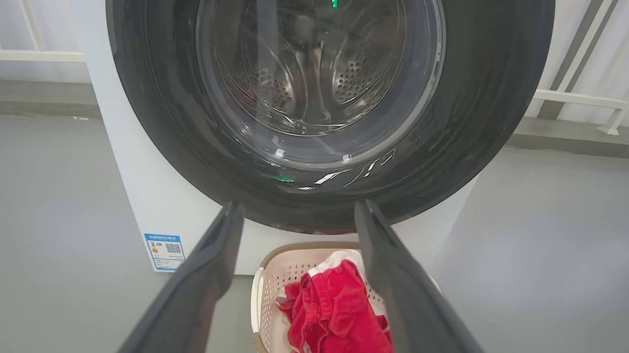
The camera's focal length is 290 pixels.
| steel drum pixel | [323, 74] |
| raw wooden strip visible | false |
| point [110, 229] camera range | 72.5 cm |
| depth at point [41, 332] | 49.5 cm |
